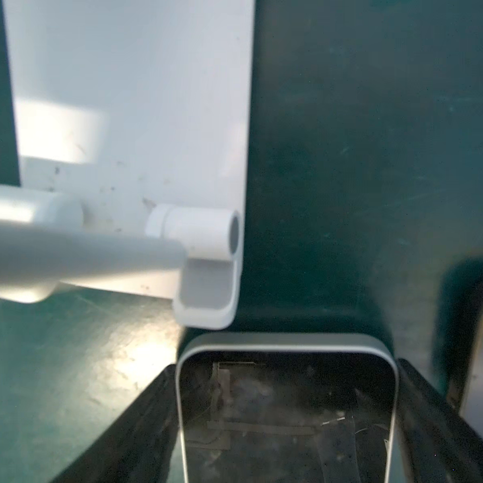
For the longest reach from an image edge to the white stand at (135, 125), should the arm enter from the left or right edge?
Answer:
right
If the image were cropped to keep only x < width / 2, would the part of the white stand at (135, 125) be cut out?
Answer:
no
